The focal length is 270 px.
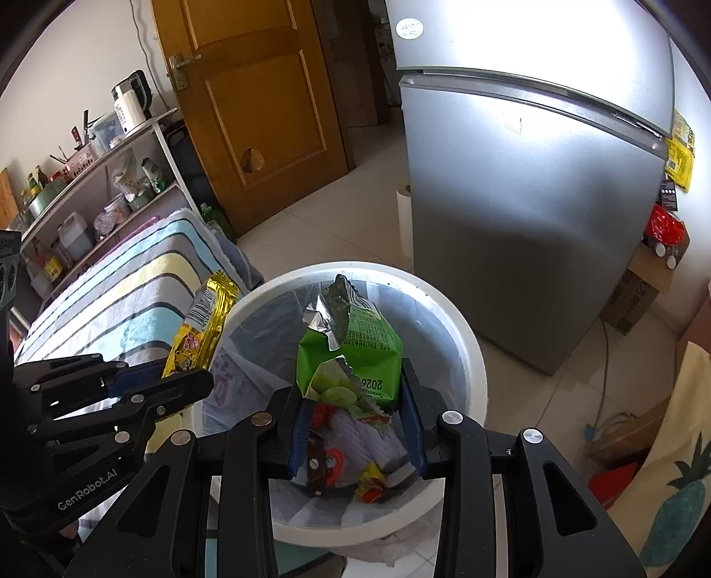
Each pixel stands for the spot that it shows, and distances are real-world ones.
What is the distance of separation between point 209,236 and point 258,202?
0.921 metres

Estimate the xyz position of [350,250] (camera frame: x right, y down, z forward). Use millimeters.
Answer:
(-15, -185, 1037)

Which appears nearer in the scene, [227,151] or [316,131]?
[227,151]

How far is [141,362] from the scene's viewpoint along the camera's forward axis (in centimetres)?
17.3

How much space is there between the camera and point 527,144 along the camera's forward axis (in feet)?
0.966

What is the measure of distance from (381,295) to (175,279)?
227mm

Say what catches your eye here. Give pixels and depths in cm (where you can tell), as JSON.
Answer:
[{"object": "gold wrapper", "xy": [201, 325], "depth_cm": 13.8}, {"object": "cluttered shelf", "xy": [85, 176]}, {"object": "green snack bag", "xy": [355, 350], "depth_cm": 9.7}, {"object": "wooden door", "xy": [253, 89], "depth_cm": 90.4}]

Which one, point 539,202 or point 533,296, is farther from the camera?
point 533,296

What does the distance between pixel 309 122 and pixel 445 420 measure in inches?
58.73

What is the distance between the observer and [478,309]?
61.9 cm

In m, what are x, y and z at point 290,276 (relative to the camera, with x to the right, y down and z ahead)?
(-0.064, -0.022, 0.267)

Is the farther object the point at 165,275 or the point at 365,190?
the point at 365,190

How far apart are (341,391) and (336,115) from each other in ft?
5.157

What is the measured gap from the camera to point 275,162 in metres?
1.199

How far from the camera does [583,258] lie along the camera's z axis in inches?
12.78

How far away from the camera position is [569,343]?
1.452 feet

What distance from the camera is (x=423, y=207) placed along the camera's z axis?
1.869 ft

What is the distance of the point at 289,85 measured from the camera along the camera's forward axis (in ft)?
3.273
